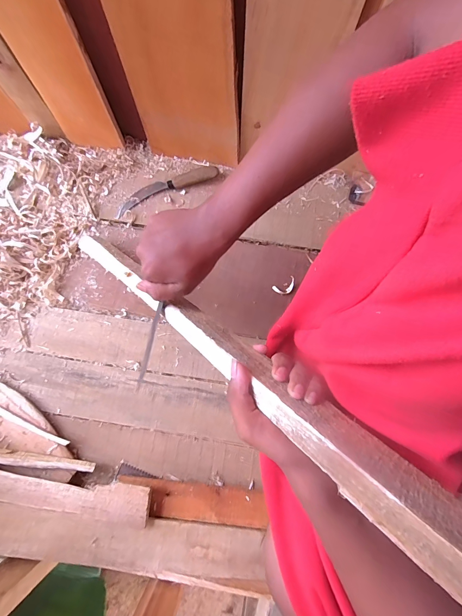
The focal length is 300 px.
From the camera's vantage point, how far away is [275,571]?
13.56 inches

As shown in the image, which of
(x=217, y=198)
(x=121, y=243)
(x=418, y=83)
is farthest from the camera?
(x=121, y=243)

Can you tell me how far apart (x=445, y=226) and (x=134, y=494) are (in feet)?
1.556

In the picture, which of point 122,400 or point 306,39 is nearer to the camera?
point 306,39

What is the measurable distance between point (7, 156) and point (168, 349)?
0.512 m

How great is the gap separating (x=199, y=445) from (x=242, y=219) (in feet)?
1.209

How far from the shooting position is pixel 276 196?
0.328 meters

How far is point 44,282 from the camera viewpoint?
54.8 centimetres

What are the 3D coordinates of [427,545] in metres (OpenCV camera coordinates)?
(0.128, 0.154, 0.198)

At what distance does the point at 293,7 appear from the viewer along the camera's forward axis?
0.338 metres

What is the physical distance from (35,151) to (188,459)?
0.642m

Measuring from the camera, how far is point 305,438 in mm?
252

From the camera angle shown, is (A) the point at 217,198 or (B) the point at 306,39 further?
(B) the point at 306,39

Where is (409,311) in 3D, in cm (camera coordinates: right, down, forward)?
(10.0, 0.2, 17.0)

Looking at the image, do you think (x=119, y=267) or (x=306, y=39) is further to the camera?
(x=119, y=267)

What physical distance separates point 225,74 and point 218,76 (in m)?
0.011

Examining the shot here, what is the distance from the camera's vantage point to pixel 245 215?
13.14 inches

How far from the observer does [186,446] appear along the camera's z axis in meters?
0.499

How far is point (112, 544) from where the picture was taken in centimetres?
41.7

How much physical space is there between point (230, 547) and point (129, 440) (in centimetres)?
21.7

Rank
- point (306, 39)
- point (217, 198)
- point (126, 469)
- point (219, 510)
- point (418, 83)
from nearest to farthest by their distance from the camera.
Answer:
point (418, 83), point (217, 198), point (306, 39), point (219, 510), point (126, 469)

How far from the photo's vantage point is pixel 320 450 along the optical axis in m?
0.245

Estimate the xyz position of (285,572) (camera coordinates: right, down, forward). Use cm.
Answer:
(5.8, 28.1, 32.4)
